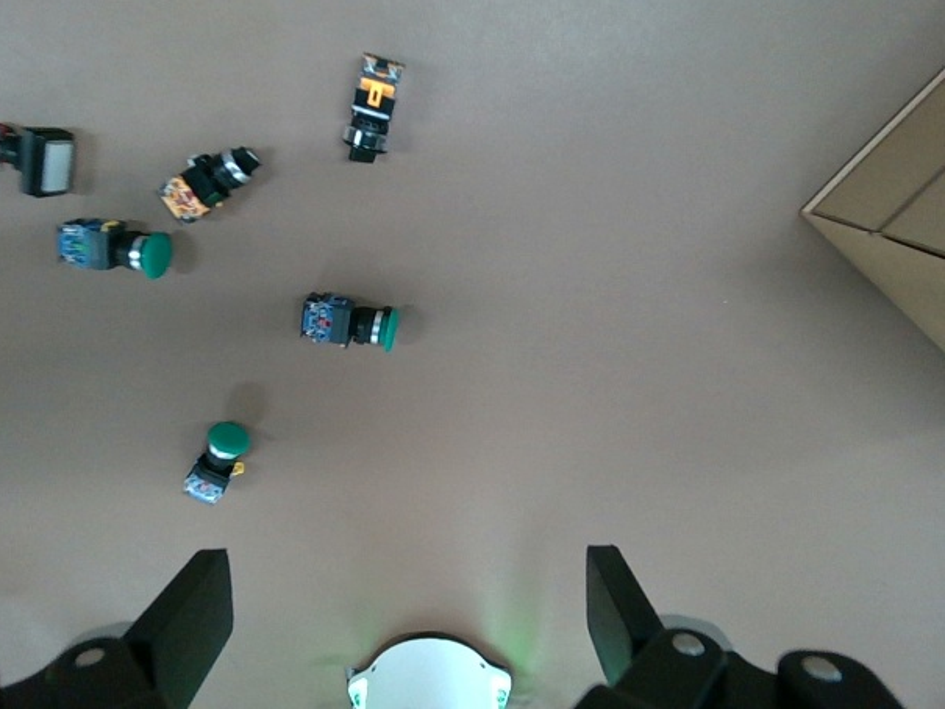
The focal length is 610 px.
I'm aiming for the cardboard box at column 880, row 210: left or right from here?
The cardboard box at column 880, row 210? right.
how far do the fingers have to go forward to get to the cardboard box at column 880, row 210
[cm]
27.5 centimeters forward.
